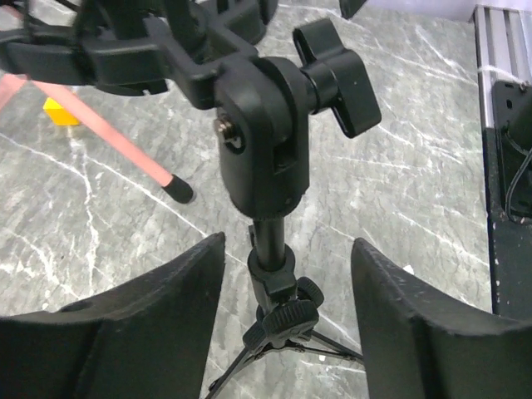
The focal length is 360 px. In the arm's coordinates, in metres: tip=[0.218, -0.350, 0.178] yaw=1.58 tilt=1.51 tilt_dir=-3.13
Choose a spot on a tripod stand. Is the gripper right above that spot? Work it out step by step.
Tripod stand: at (270, 93)
Spot straight below the gripper: (291, 343)
Gap right in the image: about -0.002 m
Gap up in the image: about -0.009 m, after correcting for the viewing angle (in raw pixels, the point is above the landing spot)
Image right, in the arm's axes = (cos(yaw), sin(yaw)) = (cos(1.58), sin(1.58)) = (-0.009, 1.000)
Image up, in the arm's axes = (-sin(yaw), cos(yaw)) = (-1.000, -0.009)
Move = gap right * image right + gap up * image up = -0.002 * (-0.009, 1.000) + (-0.009) * (-1.000, -0.009) = (0.009, -0.002) m
New position = tip + move = (0.218, -0.350) + (0.009, -0.002) = (0.227, -0.352) m
Length of the move = sqrt(0.009^2 + (-0.002)^2) = 0.009 m
Lined up (within 0.02 m)? 0.009 < 0.02, so yes
